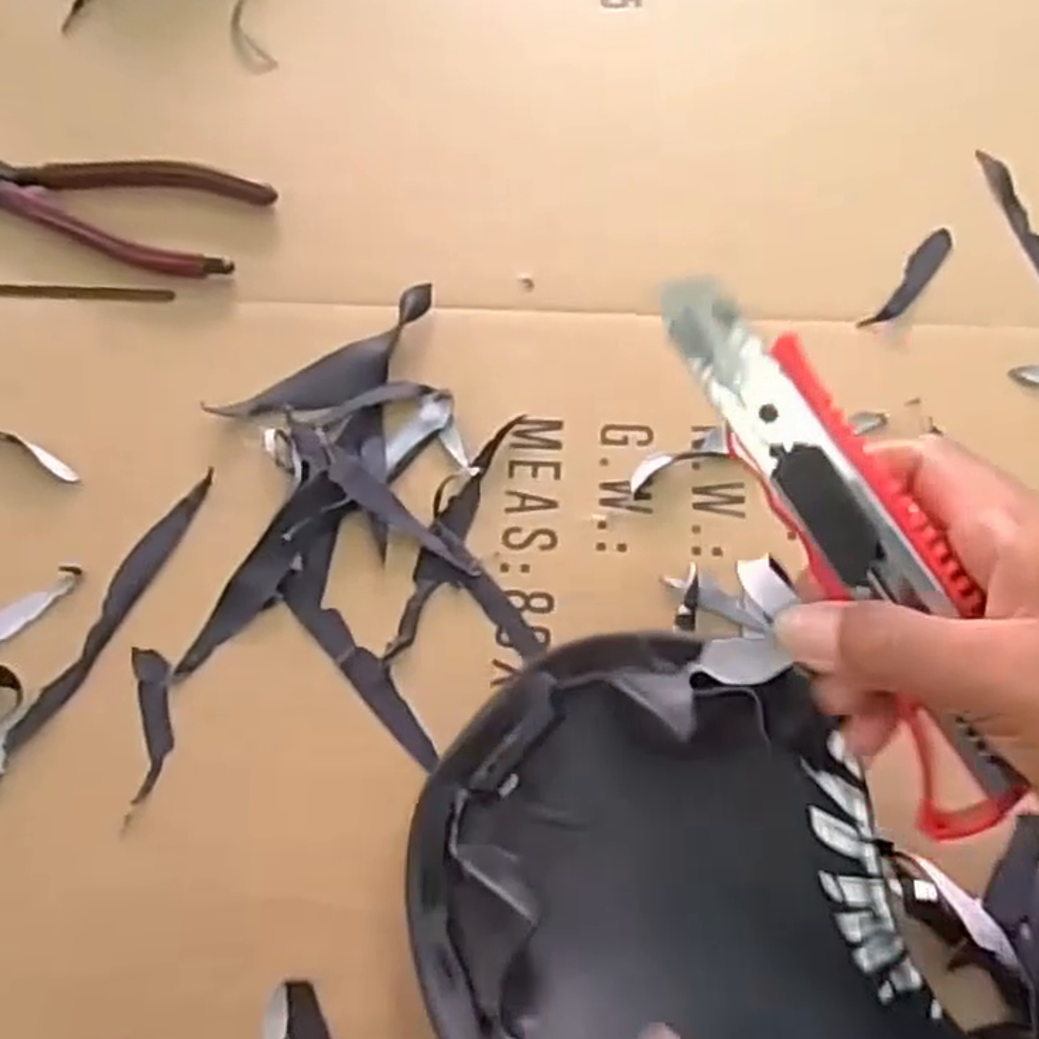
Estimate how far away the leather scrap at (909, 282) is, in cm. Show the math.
Edge pixels: (946, 228), (871, 327)
Physical size across the line of sight ≈ 5.0 cm
Size in the image = √((946 − 871)² + (327 − 228)²) = 124 px
Focal length ≈ 970 px
Distance = focal length × physical size / size in the image = 970 × 5.0 / 124 = 39.1 cm
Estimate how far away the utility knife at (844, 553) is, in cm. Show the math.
Edge pixels: (712, 282), (994, 828)
Physical size across the line of sight ≈ 15.9 cm
Size in the image = √((994 − 712)² + (828 − 282)²) = 615 px
Distance = focal length × physical size / size in the image = 970 × 15.9 / 615 = 25.1 cm
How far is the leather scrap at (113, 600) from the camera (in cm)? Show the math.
Edge pixels: (210, 469), (8, 758)
Physical size across the line of sight ≈ 12.5 cm
Size in the image = √((210 − 8)² + (758 − 469)²) = 353 px
Distance = focal length × physical size / size in the image = 970 × 12.5 / 353 = 34.3 cm
